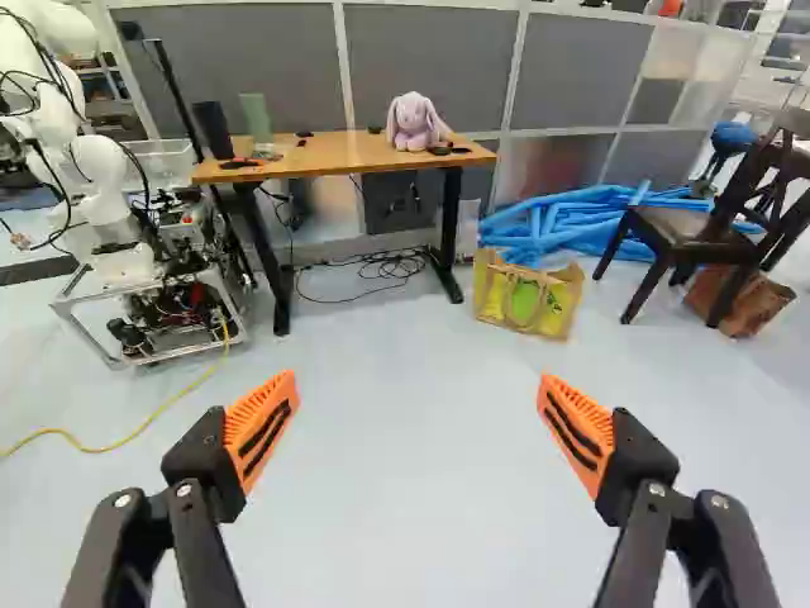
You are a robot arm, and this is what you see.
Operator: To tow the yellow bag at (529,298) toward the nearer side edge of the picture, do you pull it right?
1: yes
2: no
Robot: 1: yes
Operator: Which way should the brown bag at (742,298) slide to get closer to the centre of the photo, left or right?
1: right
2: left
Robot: 2: left
